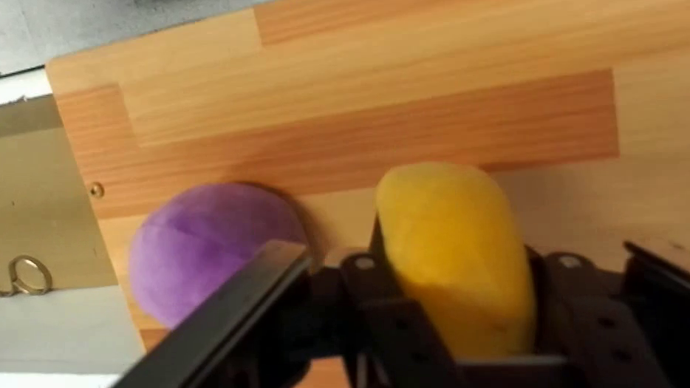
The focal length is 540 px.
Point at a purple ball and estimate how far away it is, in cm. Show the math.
Pixel: (204, 234)
Edge pixels: (132, 288), (278, 196)
Size in pixels = √((278 − 132)² + (288 − 196)²) = 173 px
Actual size ≈ 6.3 cm
Depth = focal length × actual size / size in pixels = 540 × 6.3 / 173 = 19.7 cm
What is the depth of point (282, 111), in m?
0.215
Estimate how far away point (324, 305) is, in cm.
11.2
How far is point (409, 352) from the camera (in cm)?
9.0
